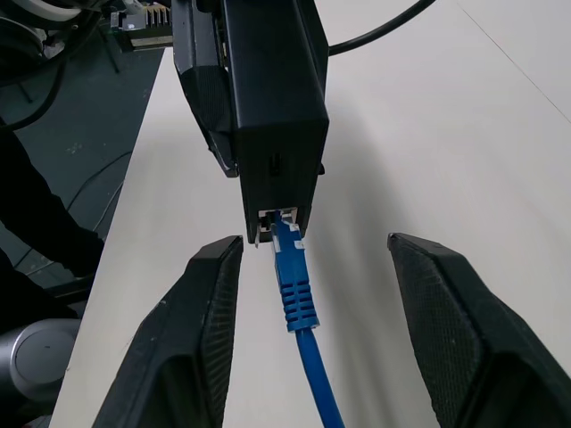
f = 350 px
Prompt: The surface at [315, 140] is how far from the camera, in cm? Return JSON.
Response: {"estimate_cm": 8.0}

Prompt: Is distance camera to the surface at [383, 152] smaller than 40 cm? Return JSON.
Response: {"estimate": true}

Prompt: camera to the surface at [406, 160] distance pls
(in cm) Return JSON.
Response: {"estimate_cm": 27.2}

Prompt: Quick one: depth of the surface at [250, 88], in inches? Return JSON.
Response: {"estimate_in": 3.1}

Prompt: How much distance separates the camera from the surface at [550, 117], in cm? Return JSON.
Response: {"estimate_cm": 27.9}

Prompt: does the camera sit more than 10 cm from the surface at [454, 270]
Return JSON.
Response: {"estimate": false}

